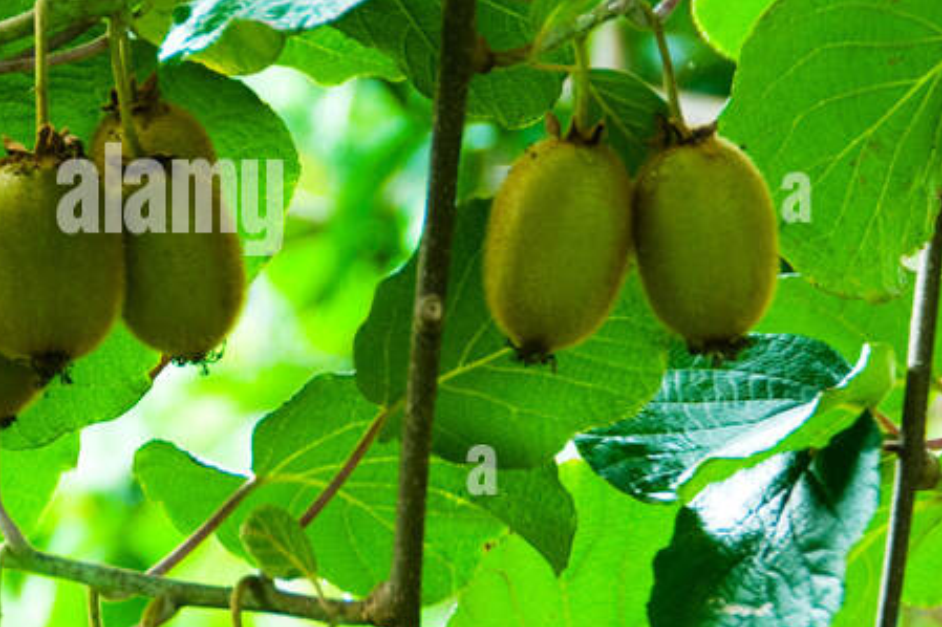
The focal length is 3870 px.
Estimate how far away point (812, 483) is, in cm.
102.0
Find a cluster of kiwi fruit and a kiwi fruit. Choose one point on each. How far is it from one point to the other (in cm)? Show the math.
Cluster of kiwi fruit: at (22, 275), depth ~ 94.1 cm
Kiwi fruit: at (179, 246), depth ~ 95.7 cm
Gap in the image plane ~ 3.9 cm
Depth gap = 95.7 - 94.1 = 1.6 cm
Straight-line distance = sqrt(gap in the image plane**2 + depth gap**2) = sqrt(3.9**2 + 1.6**2) = 4.2 cm
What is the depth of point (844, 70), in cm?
101.2
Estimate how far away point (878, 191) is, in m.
1.034
